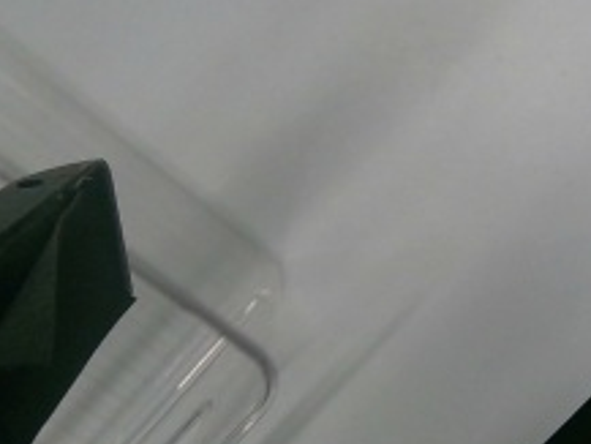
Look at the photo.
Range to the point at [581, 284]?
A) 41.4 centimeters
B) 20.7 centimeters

B

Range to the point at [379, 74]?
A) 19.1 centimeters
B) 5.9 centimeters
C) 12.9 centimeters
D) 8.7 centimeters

A

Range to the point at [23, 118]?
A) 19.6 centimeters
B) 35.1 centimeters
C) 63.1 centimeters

A

